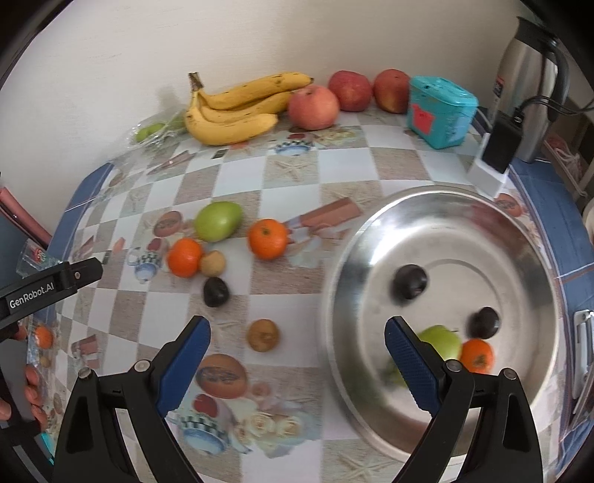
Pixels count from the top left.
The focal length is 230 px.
<question>Which way must the brown fruit at pixel (263, 334) move to reach the tangerine, left or right?</question>
<answer>Right.</answer>
<question>Is the teal box at pixel (440, 111) found to the left or right of the dark fruit at pixel (215, 291) in this wrist-cam image?</question>
<answer>Right.</answer>
<question>The green apple is the goal: which vertical direction on screen gets the small tan fruit at pixel (212, 262) there?</question>
<answer>Down.</answer>
